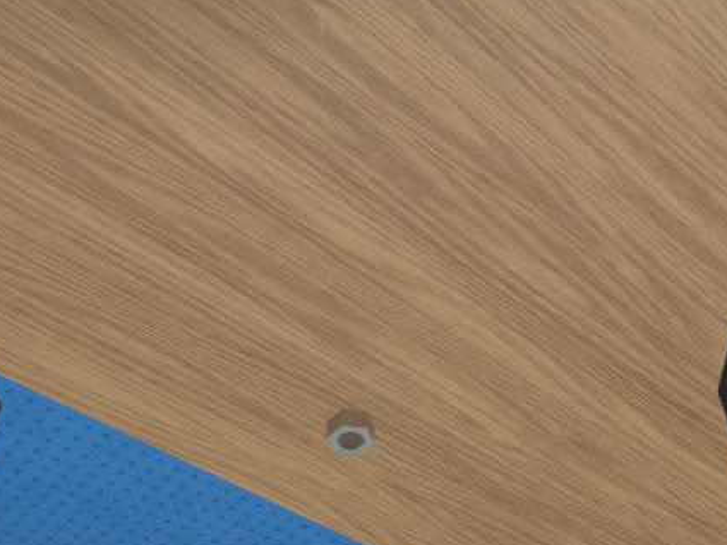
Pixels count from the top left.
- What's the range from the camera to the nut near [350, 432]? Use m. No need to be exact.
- Approximately 0.59m
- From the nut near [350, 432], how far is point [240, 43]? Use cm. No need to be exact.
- Approximately 26cm
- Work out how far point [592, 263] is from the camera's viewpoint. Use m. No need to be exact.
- Approximately 0.51m
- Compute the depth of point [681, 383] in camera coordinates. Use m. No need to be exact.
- Approximately 0.57m
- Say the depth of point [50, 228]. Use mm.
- Approximately 490mm
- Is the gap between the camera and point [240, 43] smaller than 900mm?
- Yes
